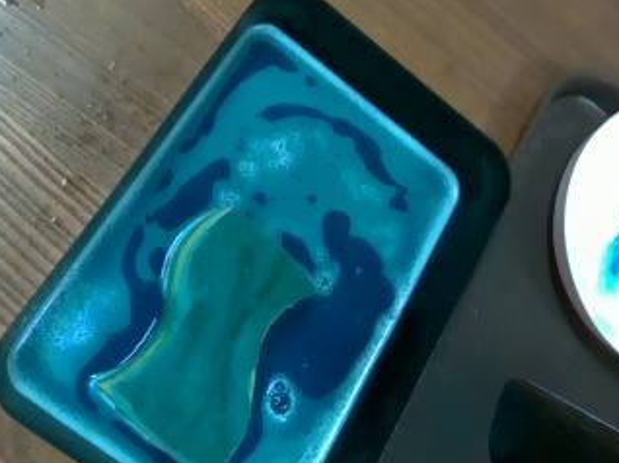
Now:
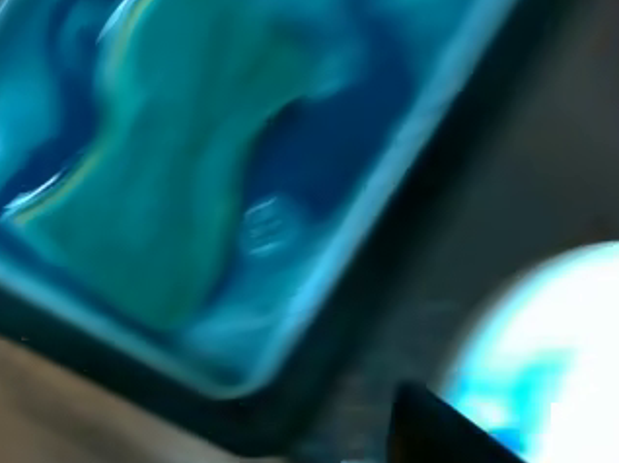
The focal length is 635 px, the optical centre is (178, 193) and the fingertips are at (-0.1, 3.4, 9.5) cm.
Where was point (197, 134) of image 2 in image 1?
[232, 325]
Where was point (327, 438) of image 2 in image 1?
out of view
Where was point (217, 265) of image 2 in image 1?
[245, 430]
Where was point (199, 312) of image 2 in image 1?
out of view
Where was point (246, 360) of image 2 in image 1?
out of view
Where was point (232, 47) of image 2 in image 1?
[256, 264]
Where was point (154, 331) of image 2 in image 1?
out of view
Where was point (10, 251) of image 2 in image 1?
[93, 412]
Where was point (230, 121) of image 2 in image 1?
[255, 316]
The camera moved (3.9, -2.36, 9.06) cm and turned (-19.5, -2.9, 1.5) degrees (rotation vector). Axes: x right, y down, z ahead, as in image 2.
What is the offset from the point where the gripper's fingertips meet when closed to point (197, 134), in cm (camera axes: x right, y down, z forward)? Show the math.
In image 1: (232, 325)
Lens distortion: small
Corrected for the turn = (232, 325) rotated by (19.5, 2.9, -1.5) degrees = (265, 105)
Shift in x = 265 - 197 = 68 px
Pixels from centre = 265 - 178 = 87 px
Depth = (focal length * move right - pixels from centre * move ahead) / shift = (635 * 3.9 - 87 * 9.06) / 68 = (2476.5 - 788.22) / 68 = 1688.28 / 68 = 24.8 cm
Right of the camera = (x - centre x) * depth / focal length = (197 - 178) * 24.8 / 635 = 0.7 cm
Down from the camera = (y - centre y) * depth / focal length = (134 - 193) * 24.8 / 635 = -2.3 cm
From the fingertips = (right, down, depth) - fingertips = (0.7, -2.3, 24.8) - (-0.1, 3.4, 9.5) = (0.8, -5.7, 15.3) cm
Between the fingers? no
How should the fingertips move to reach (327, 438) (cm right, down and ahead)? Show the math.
In image 1: out of view, so can't triangulate
Depth by eye ~ 28.7 cm
Right of the camera = (x - centre x) * depth / focal length = (327 - 178) * 28.7 / 635 = 6.7 cm
Down from the camera = (y - centre y) * depth / focal length = (438 - 193) * 28.7 / 635 = 11.1 cm
From the fingertips = (right, down, depth) - fingertips = (6.7, 11.1, 28.7) - (-0.1, 3.4, 9.5) = (6.8, 7.7, 19.2) cm
Between the fingers? no
